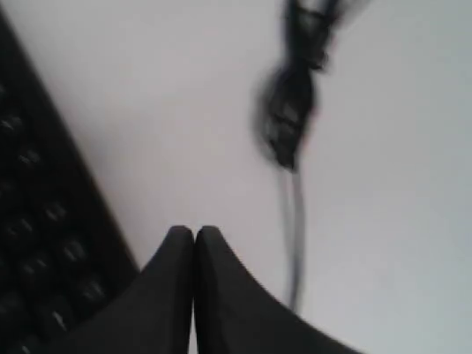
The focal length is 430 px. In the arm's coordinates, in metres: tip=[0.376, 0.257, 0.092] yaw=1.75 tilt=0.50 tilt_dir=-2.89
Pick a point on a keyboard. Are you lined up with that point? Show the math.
Keyboard: pixel (18, 255)
Going straight down, the gripper lands at: (195, 255)
Error right in the image: about -0.081 m
Error up in the image: about -0.001 m
Image right, in the arm's axes = (cos(yaw), sin(yaw)) = (cos(1.75), sin(1.75)) = (-0.178, 0.984)
Image up, in the arm's axes = (-sin(yaw), cos(yaw)) = (-0.984, -0.178)
Move = error right * image right + error up * image up = -0.081 * (-0.178, 0.984) + (-0.001) * (-0.984, -0.178) = (0.015, -0.080) m
Goal = tip + move = (0.376, 0.257) + (0.015, -0.080) = (0.391, 0.177) m
Length of the move = sqrt(0.015^2 + (-0.080)^2) = 0.081 m
Lined up (within 0.02 m)? 0.081 >= 0.02, so no
